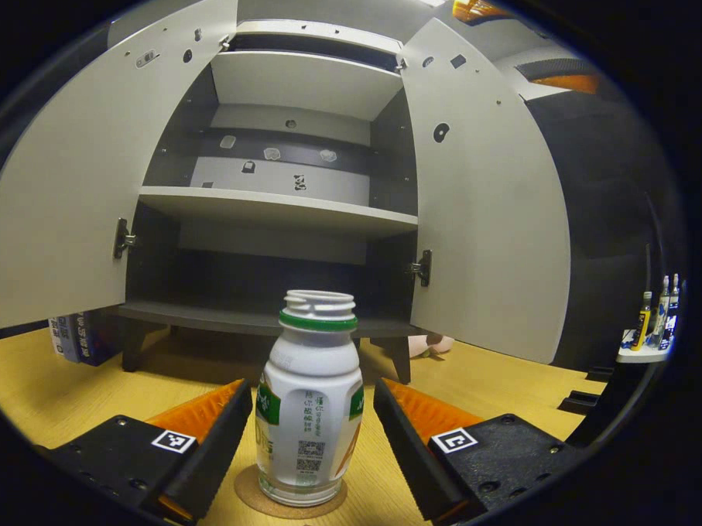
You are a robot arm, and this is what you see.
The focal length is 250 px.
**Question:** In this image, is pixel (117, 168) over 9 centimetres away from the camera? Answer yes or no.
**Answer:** Yes

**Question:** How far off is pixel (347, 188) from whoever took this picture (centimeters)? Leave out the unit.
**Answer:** 67.6

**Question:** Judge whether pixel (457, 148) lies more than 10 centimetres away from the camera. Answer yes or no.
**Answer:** Yes

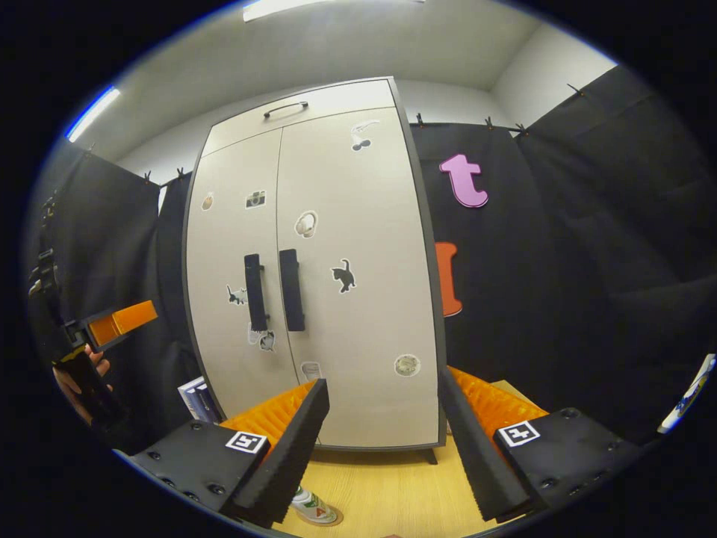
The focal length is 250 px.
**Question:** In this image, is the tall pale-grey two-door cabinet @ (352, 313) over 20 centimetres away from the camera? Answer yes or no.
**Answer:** Yes

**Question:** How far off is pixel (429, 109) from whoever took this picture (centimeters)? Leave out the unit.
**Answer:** 117.9

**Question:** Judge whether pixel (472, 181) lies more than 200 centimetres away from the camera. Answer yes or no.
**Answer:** No

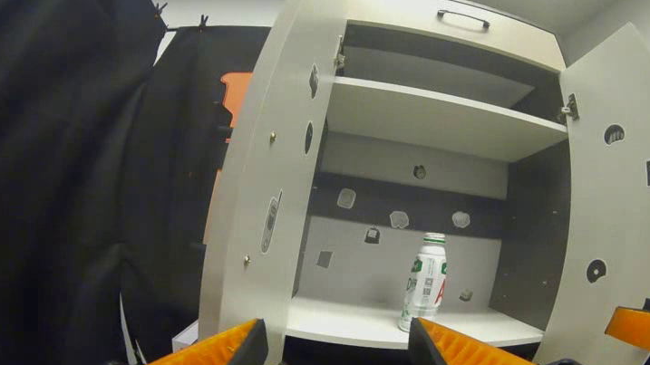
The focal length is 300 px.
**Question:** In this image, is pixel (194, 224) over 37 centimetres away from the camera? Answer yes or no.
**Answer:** Yes

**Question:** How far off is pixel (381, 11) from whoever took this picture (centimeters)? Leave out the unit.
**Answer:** 46.3

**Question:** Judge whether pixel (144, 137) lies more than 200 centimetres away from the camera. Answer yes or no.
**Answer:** No

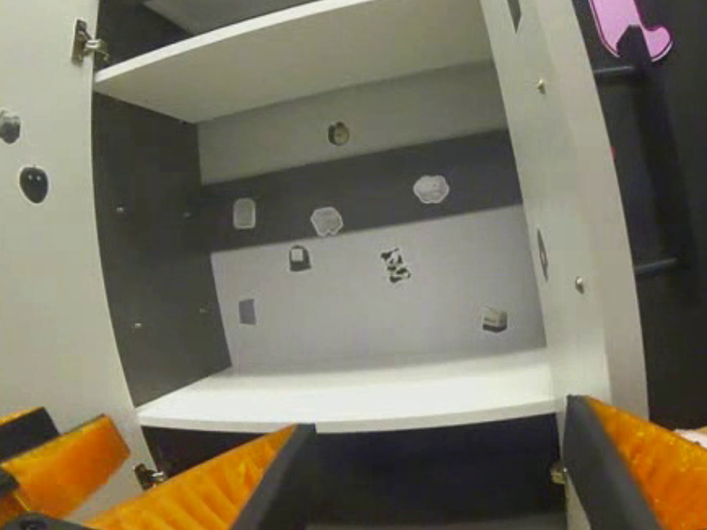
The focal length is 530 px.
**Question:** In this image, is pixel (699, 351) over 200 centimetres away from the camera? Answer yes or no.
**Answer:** No

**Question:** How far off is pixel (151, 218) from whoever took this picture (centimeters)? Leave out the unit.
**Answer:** 71.7

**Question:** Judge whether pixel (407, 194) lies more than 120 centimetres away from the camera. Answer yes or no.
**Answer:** No

